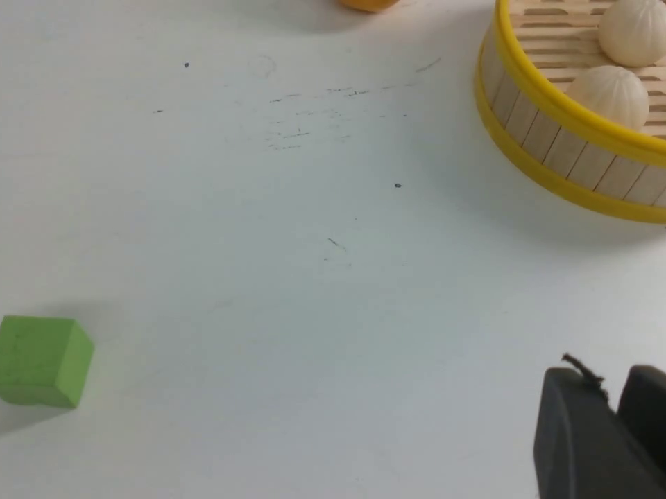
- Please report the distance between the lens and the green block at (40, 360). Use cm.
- About 29.5 cm.
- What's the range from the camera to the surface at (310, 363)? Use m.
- 0.334 m from the camera.
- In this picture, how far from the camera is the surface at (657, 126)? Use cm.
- I'd say 39.8 cm.
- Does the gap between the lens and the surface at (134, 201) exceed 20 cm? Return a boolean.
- True
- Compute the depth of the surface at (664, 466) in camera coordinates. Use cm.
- 9.4 cm from the camera.
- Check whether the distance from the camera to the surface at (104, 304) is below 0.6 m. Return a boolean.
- True
